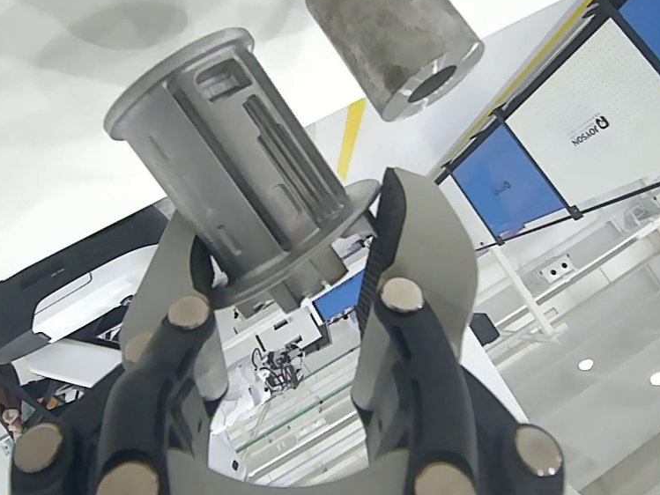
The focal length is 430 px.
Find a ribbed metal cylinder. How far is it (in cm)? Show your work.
Pixel: (226, 162)
Edge pixels: (174, 54), (323, 286)
Apparent span = √((323 − 174)² + (286 − 54)²) = 276 px
Physical span ≈ 6.2 cm
Depth = focal length × physical span ÷ apparent span = 430 × 6.2 ÷ 276 = 9.7 cm
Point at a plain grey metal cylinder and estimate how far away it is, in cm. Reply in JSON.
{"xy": [391, 21], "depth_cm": 12.8}
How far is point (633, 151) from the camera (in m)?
2.639
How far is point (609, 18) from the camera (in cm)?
235.1
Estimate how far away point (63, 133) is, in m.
0.144
